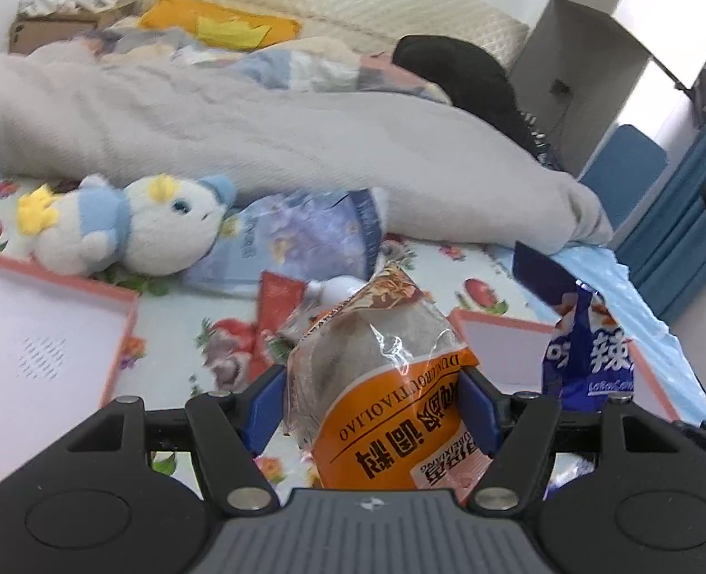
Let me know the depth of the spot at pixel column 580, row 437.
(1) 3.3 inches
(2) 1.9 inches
(1) 3.3 inches
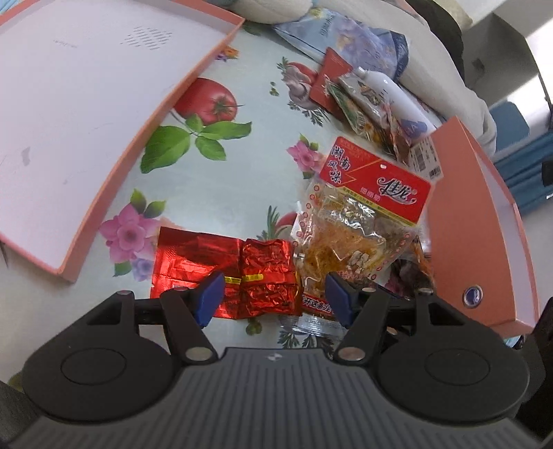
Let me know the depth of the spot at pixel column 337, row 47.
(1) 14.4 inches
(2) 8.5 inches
(1) 14.4 inches
